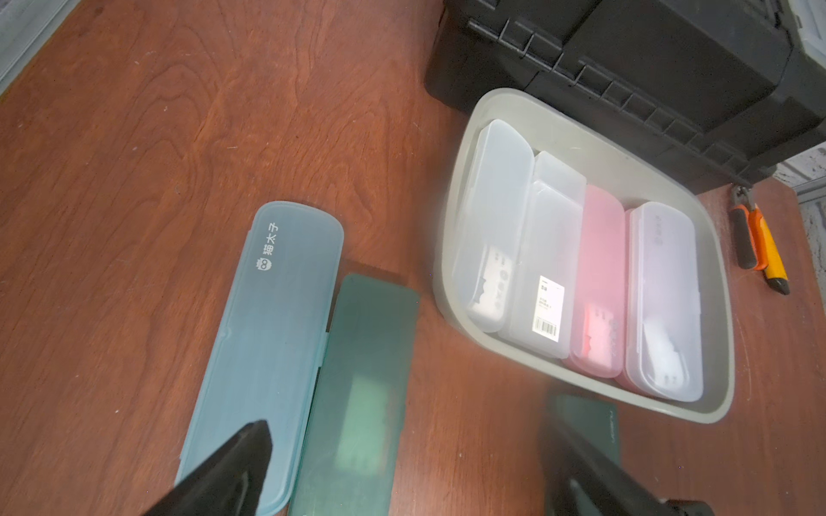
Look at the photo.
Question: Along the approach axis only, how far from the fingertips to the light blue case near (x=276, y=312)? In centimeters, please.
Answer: About 12.3 cm.

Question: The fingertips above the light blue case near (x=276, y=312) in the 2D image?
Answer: No.

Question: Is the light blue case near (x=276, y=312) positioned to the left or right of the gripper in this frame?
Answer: Left.

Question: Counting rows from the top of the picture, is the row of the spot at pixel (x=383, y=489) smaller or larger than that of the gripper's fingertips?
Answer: Larger.

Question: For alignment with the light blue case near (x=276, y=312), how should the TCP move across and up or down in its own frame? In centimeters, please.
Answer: 10.1 cm to the left; 4.4 cm down.

